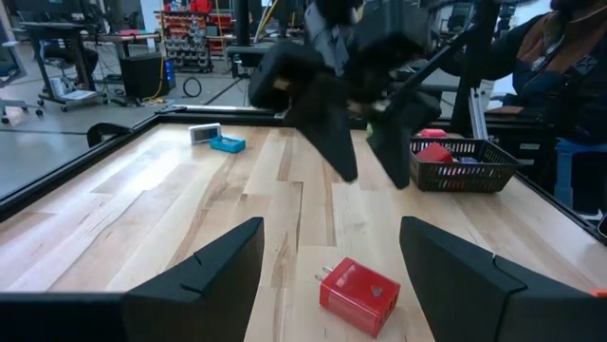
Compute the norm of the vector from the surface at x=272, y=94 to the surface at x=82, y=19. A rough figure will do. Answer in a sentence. The surface at x=82, y=19 lies at a distance from the surface at x=272, y=94 of about 4.1 metres.
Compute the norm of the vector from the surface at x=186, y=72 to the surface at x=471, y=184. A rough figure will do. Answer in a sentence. The surface at x=471, y=184 lies at a distance from the surface at x=186, y=72 of about 4.2 metres.
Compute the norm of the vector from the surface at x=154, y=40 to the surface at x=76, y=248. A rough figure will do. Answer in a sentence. The surface at x=76, y=248 lies at a distance from the surface at x=154, y=40 of about 4.1 metres.
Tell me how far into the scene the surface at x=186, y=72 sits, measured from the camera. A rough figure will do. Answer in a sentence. The surface at x=186, y=72 has a depth from the camera of 4.0 metres.
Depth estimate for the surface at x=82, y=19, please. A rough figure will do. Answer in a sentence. The surface at x=82, y=19 has a depth from the camera of 3.2 metres.
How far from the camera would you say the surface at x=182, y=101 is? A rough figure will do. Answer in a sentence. Along the camera's viewing axis, the surface at x=182, y=101 is 3.3 metres out.
